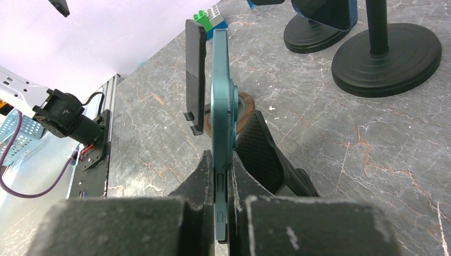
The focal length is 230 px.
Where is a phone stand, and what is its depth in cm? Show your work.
Pixel: (387, 60)
Opposite edges: (352, 38), (425, 80)
Span in the image = √((425 - 352)² + (80 - 38)²) = 84 px
Real span ≈ 10.7 cm
Depth = focal length × real span / span in the image = 230 × 10.7 / 84 = 29.3 cm
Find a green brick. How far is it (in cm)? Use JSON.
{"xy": [202, 17], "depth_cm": 54.4}
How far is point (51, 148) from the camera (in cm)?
74.6
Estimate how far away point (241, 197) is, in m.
0.075
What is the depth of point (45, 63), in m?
0.735
